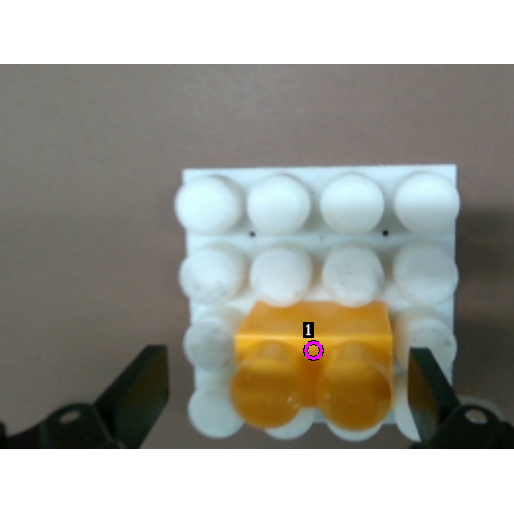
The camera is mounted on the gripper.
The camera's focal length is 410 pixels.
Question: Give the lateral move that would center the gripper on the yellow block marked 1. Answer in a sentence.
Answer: Seen from the wrist camera, the yellow block marked 1 is offset from the fingertips by 1.0 cm right.

